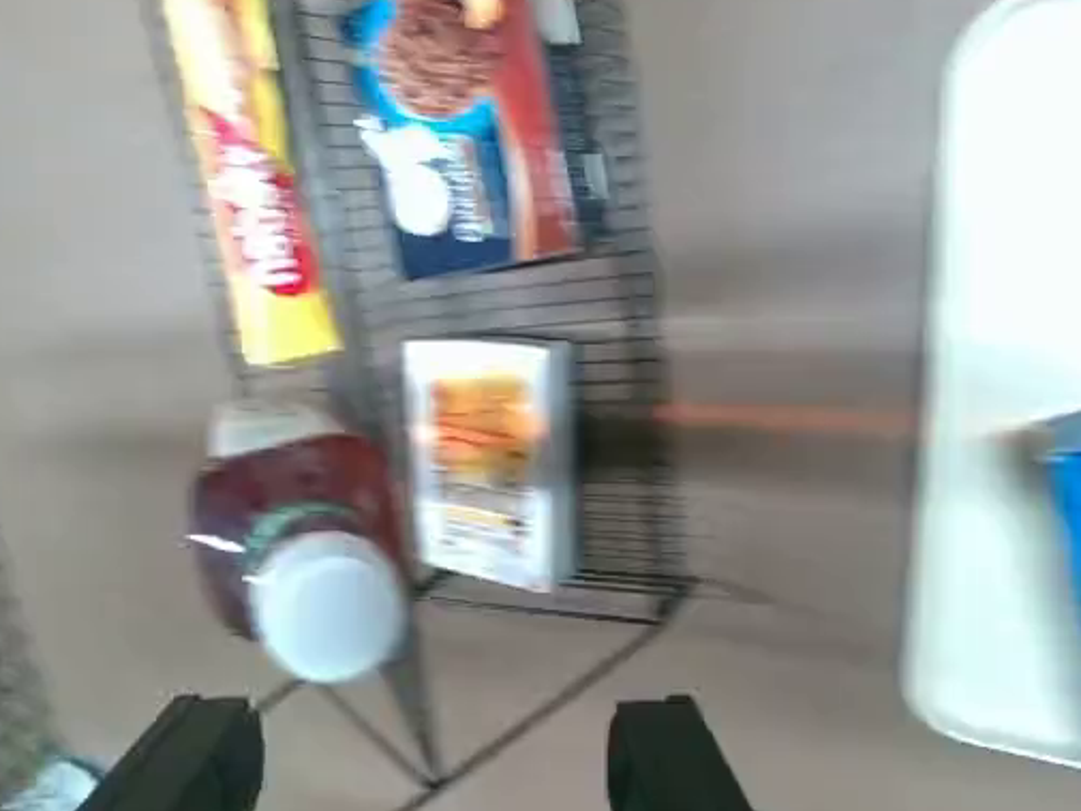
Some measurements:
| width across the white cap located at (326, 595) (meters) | 0.04 |
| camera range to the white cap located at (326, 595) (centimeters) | 22 |
